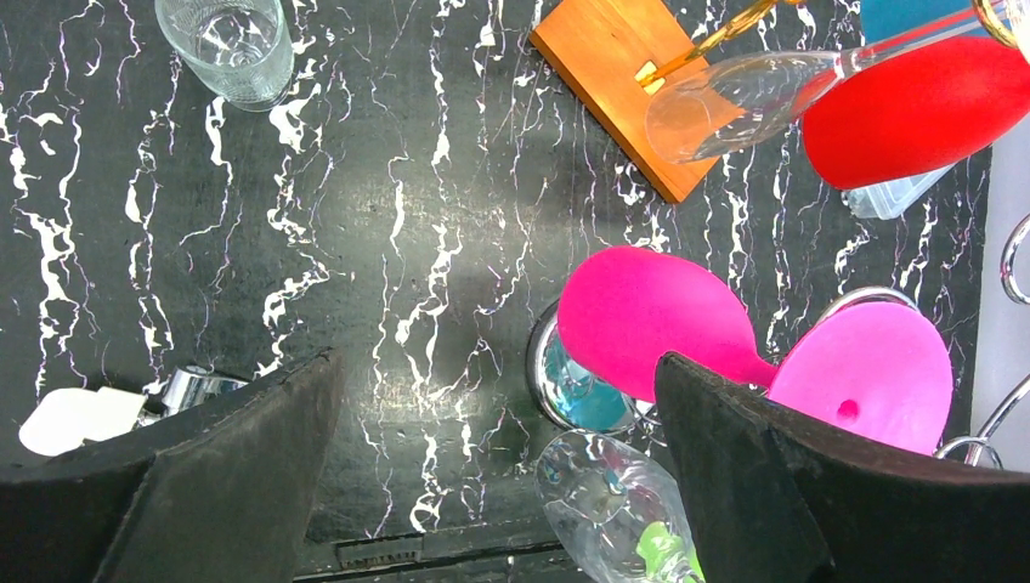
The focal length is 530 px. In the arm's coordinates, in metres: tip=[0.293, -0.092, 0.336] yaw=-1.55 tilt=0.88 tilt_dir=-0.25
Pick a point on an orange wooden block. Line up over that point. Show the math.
Orange wooden block: at (599, 37)
Spot straight below the gripper: (385, 303)
Error right in the image ≈ 0.187 m
Error up in the image ≈ 0.241 m
Image right, in the arm's axes = (cos(yaw), sin(yaw)) = (cos(-1.55), sin(-1.55)) = (0.021, -1.000)
Image up, in the arm's axes = (-sin(yaw), cos(yaw)) = (1.000, 0.021)
Move = error right × image right + error up × image up = 0.187 × (0.021, -1.000) + 0.241 × (1.000, 0.021) = (0.245, -0.182) m
New position = tip + move = (0.293, -0.092) + (0.245, -0.182) = (0.538, -0.274) m
Length of the move = √(0.245² + (-0.182)²) = 0.305 m
Lined up before the move (within 0.02 m)? 0.305 ≥ 0.02, so no
